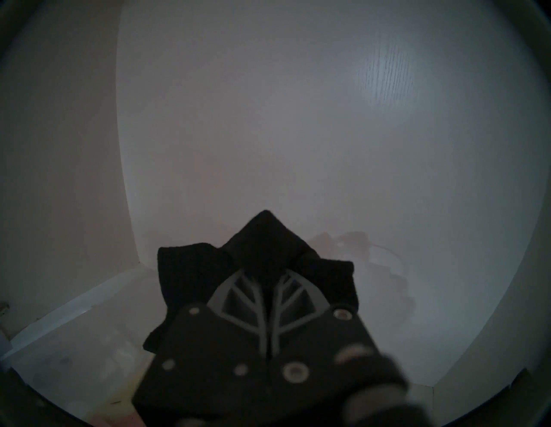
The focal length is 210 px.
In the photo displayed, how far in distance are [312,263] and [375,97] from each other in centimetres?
27.6

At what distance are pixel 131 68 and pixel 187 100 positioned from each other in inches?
9.23

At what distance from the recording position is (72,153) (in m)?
0.456

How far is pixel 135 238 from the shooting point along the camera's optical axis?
687 millimetres

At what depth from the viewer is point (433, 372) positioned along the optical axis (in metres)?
0.351

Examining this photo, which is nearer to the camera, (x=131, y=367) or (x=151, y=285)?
(x=131, y=367)

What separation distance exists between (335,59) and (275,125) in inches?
5.33

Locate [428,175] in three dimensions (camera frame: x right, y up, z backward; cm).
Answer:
(22.3, 5.0, -27.5)

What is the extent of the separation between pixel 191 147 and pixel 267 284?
425 mm

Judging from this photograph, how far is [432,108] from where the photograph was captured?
24.6cm

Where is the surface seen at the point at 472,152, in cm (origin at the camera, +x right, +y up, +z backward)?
(27.2, 8.0, -23.8)

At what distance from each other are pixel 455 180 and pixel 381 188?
10.5 centimetres

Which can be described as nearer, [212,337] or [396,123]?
[212,337]

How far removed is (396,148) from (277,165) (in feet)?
0.628

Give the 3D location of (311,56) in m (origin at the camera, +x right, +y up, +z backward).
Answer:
(0.059, 0.234, -0.292)

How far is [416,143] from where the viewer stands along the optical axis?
27.0 cm

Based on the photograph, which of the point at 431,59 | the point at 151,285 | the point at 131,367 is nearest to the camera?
the point at 431,59

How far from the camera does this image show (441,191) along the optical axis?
0.893 feet

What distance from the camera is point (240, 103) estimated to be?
36.7cm

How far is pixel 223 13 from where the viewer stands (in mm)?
323

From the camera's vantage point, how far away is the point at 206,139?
0.425m

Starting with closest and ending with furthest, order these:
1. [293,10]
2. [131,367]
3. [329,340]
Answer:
1. [329,340]
2. [293,10]
3. [131,367]

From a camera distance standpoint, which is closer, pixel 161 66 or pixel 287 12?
pixel 287 12
